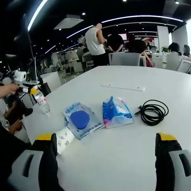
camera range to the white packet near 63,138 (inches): 9.3
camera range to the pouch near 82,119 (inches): 13.8
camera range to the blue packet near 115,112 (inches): 11.3
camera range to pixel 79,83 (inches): 30.0
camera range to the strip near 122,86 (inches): 21.1
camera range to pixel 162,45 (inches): 116.5
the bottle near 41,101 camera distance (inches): 16.2
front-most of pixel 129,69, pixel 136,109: pixel 136,109
